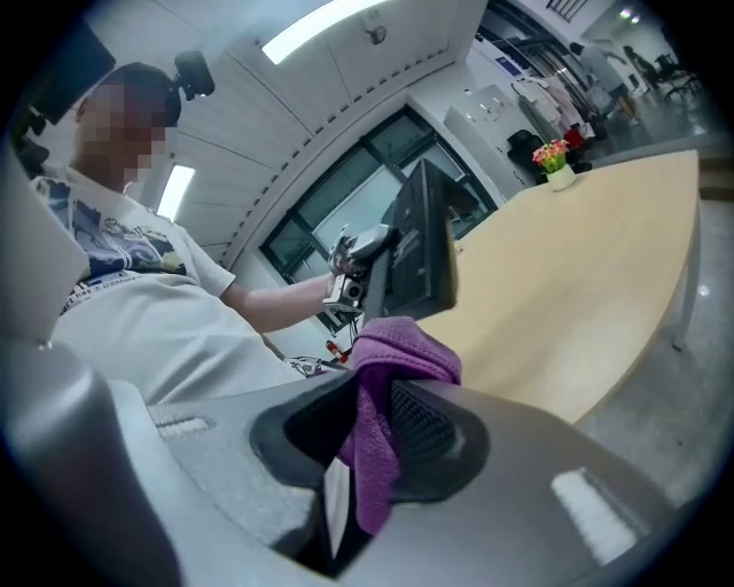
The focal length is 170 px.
(1) Can you tell how far the cloth at (384, 391) is from the camera, in metres?
Solution: 0.09 meters
(2) I want to know how far the spot at pixel (358, 149) is from the camera. Answer in metres.
Solution: 2.22 meters
(3) Roughly how far is the cloth at (384, 391) from the spot at pixel (358, 149) in the actual scene, in metres?
Solution: 3.06 meters
